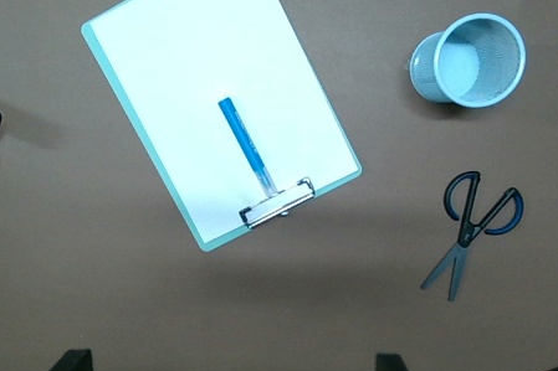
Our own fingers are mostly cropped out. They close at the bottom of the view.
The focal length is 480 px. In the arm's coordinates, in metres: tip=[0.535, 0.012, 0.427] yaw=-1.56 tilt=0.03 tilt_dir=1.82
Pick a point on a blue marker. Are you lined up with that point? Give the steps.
Blue marker: pixel (233, 117)
Going straight down, the gripper lands at: (268, 196)
Gap right in the picture ≈ -0.040 m
Gap up in the picture ≈ 0.096 m
Picture right, in the arm's axes = (cos(yaw), sin(yaw)) = (cos(-1.56), sin(-1.56)) = (0.011, -1.000)
Picture up, in the arm's axes = (-sin(yaw), cos(yaw)) = (1.000, 0.011)
Move = gap right × picture right + gap up × picture up = -0.040 × (0.011, -1.000) + 0.096 × (1.000, 0.011) = (0.096, 0.041) m
New position = tip + move = (0.535, 0.012) + (0.096, 0.041) = (0.631, 0.053) m
Length of the move = √(0.096² + 0.041²) = 0.104 m
Lined up (within 0.02 m)? 0.104 ≥ 0.02, so no
